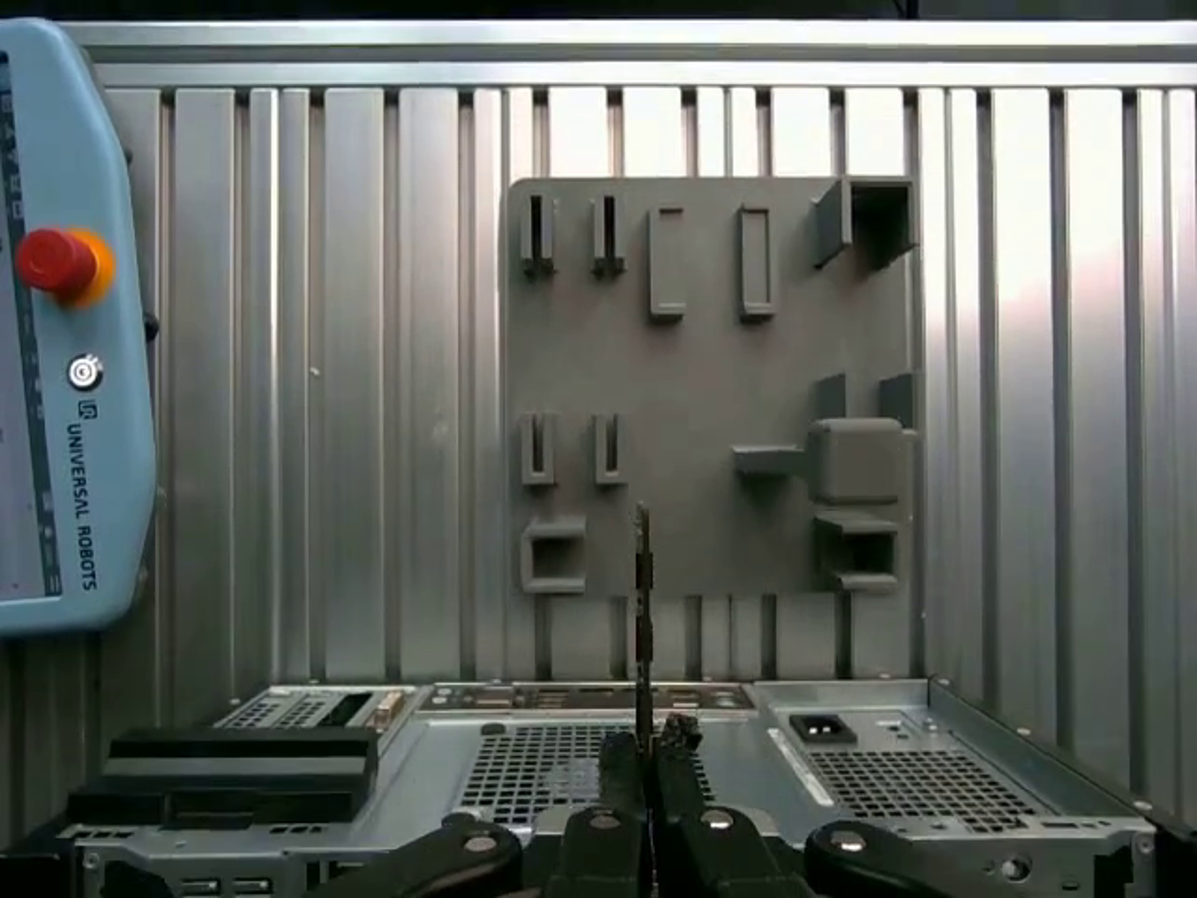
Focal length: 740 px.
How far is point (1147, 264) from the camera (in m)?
0.391
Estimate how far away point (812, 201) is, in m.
0.384
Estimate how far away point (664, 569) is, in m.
0.383
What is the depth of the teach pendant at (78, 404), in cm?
35.3
